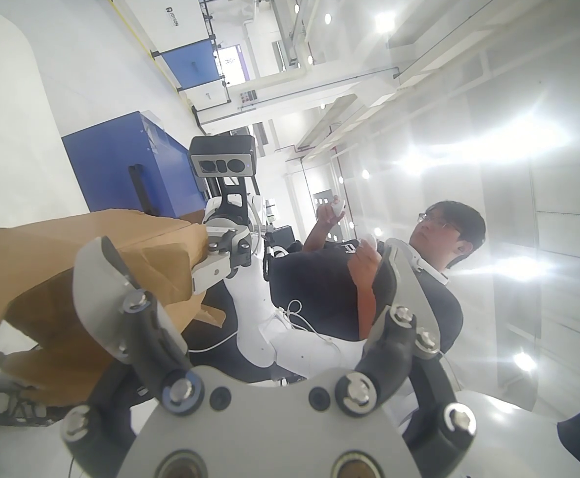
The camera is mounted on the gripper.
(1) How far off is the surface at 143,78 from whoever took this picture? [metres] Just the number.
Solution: 3.0
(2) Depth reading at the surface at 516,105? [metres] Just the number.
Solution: 3.8
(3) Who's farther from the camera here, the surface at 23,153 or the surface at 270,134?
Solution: surface at 270,134
